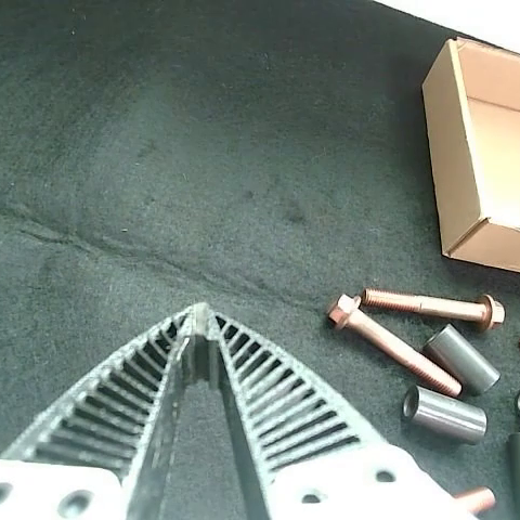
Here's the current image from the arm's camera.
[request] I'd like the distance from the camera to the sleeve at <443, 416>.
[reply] Close to 21.8 cm.
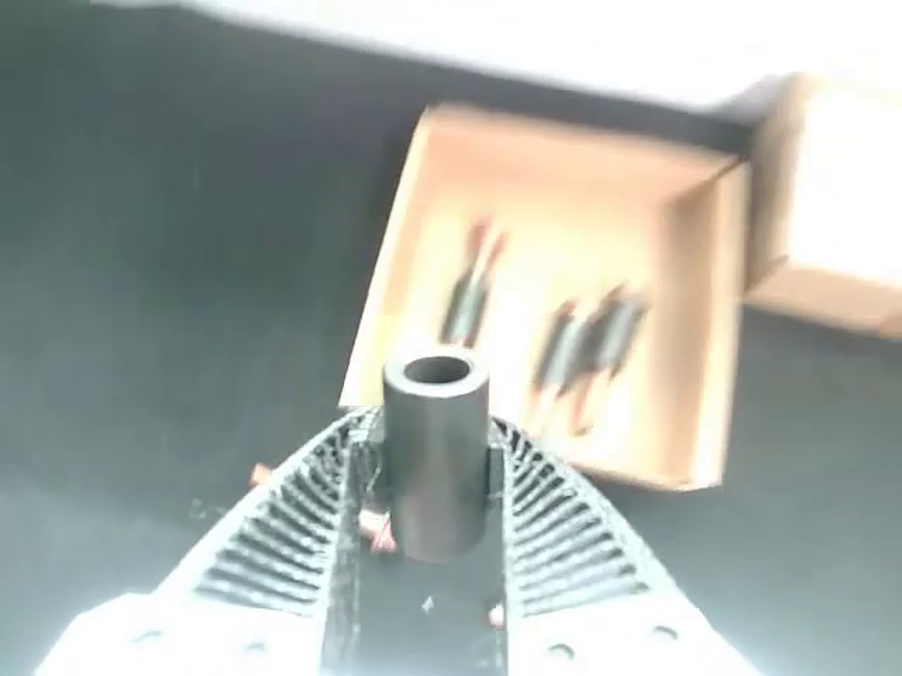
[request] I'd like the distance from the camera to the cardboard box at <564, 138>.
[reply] Close to 30.9 cm.
